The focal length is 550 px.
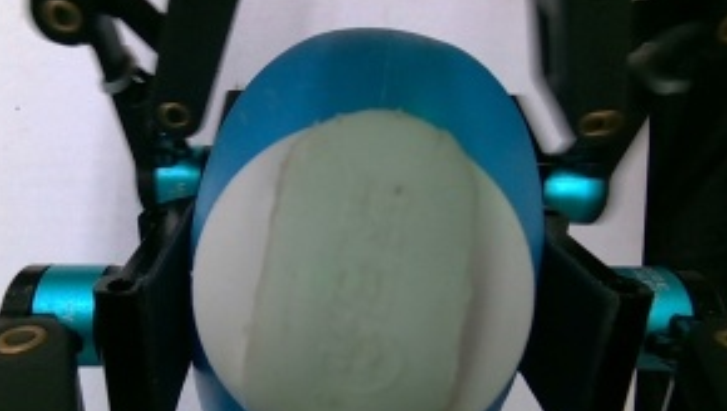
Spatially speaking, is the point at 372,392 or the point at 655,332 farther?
the point at 655,332

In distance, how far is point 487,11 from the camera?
33.8cm

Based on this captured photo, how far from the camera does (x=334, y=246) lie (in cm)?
6.0

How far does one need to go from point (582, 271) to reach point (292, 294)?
1.76 inches

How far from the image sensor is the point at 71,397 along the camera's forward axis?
5.7cm

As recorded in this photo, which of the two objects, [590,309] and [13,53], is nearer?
[590,309]

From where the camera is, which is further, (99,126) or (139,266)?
(99,126)

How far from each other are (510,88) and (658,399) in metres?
0.21

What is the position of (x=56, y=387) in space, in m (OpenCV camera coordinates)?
(-0.035, 0.021, 0.058)

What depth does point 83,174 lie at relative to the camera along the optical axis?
31.3cm

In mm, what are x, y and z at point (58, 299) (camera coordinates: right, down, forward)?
(-45, 14, 75)

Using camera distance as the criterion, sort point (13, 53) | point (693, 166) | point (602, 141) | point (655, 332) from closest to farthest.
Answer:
point (655, 332) < point (602, 141) < point (13, 53) < point (693, 166)

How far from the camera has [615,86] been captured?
3.89 inches

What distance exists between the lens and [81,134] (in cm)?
31.4

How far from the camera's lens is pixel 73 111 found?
314 millimetres

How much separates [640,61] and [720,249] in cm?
29.6

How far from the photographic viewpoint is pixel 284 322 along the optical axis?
0.199 ft

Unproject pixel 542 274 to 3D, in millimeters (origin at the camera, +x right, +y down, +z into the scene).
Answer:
(29, 11, 92)

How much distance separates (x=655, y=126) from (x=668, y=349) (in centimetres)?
30.3

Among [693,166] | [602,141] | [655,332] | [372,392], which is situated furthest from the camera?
[693,166]

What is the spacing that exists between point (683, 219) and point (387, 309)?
0.35 m

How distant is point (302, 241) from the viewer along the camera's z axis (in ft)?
0.20
